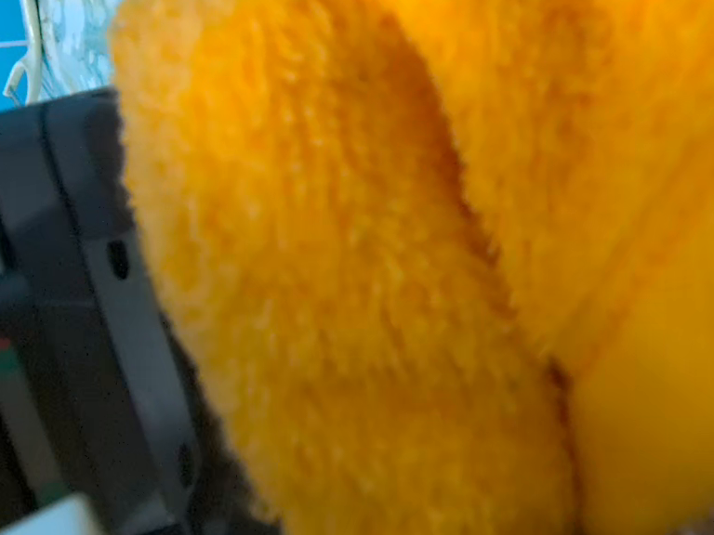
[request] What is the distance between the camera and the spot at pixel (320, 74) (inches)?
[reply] 2.2 inches
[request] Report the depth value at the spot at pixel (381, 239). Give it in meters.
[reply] 0.057 meters
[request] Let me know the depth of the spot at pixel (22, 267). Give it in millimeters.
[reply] 115 millimeters
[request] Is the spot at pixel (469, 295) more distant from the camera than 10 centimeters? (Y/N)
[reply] N
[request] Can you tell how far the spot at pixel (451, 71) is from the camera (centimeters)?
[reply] 5.2 centimeters
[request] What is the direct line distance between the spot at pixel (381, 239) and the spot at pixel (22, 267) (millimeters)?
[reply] 81 millimeters
